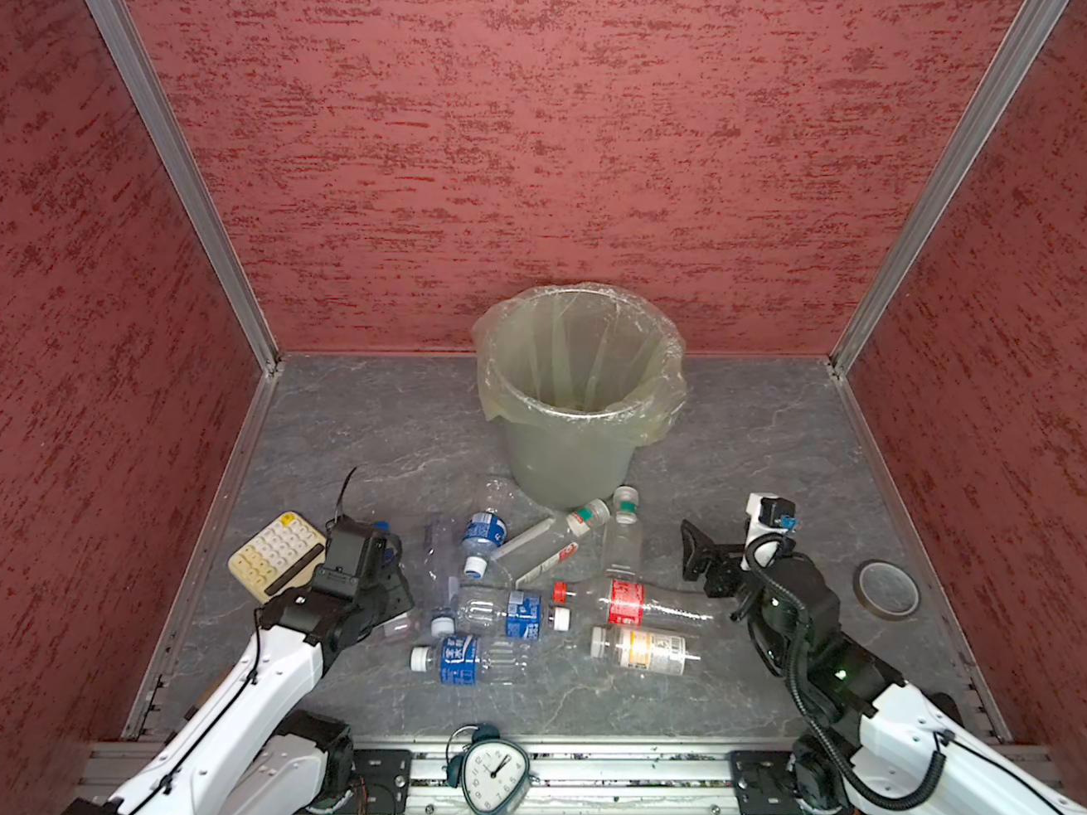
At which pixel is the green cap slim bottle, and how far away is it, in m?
(545, 540), 0.967 m
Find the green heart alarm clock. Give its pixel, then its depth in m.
(492, 771), 0.732 m
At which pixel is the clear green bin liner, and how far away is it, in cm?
(611, 356), 98.0 cm
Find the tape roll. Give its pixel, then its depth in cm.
(885, 584), 93.6 cm
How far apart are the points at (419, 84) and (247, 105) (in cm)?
26.1
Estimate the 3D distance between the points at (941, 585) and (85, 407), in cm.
129.1
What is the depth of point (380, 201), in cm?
99.4
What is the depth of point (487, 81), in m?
0.84
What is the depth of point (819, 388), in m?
1.20
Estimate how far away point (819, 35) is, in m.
0.80
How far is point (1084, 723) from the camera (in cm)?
73.2
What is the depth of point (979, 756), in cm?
51.1
